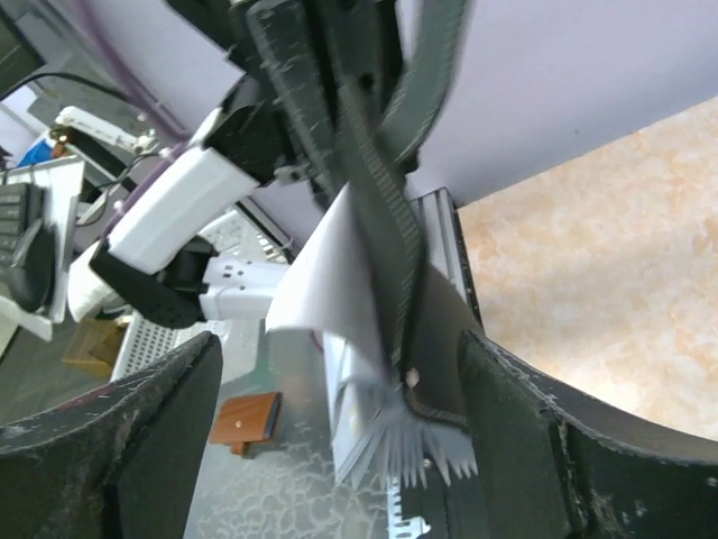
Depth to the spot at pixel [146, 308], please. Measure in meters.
0.493 m
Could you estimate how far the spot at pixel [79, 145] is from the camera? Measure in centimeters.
121.6 cm
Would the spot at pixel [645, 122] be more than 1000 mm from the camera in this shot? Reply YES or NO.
NO
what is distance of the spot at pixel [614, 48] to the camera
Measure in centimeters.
63.9 cm
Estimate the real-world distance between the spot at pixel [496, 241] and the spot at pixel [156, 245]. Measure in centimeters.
45.0 cm
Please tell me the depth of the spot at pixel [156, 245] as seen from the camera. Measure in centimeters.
44.1 cm
